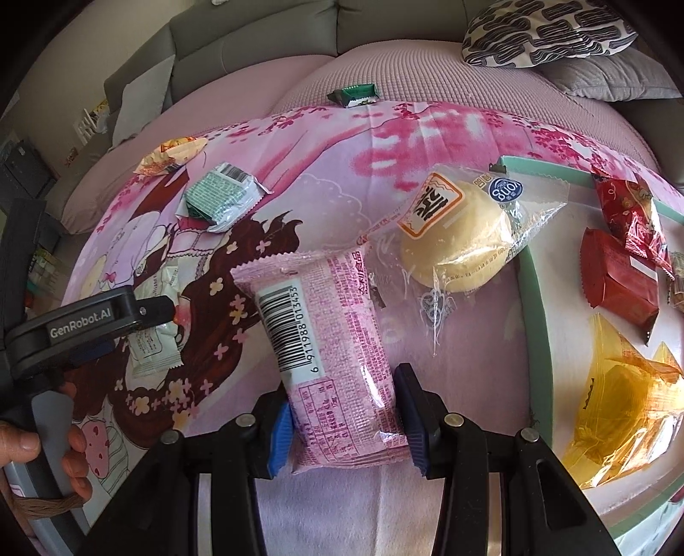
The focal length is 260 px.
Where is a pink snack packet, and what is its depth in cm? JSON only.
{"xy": [312, 300], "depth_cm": 9.8}
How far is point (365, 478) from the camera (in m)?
0.10
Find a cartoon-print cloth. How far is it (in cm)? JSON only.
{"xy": [338, 168], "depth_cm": 19.4}
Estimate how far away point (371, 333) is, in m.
0.10
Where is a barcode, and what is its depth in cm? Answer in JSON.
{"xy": [281, 306], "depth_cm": 9.9}
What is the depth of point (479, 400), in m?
0.11
